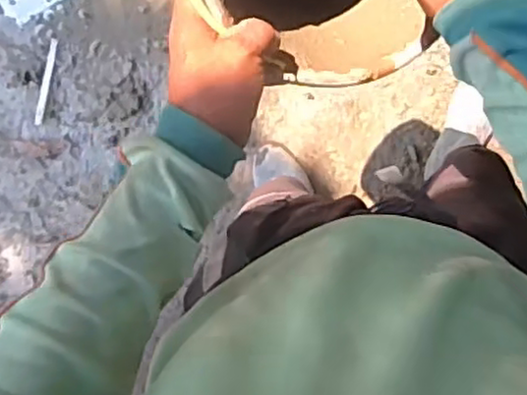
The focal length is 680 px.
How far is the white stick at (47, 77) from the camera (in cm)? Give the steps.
Edges: (55, 38), (37, 126)
Physical size ≈ 18.6 cm
Size in pixels = √((55 - 37)² + (126 - 38)²) = 90 px
Distance from the camera = focal length · physical size / size in pixels = 680 · 18.6 / 90 = 140.5 cm
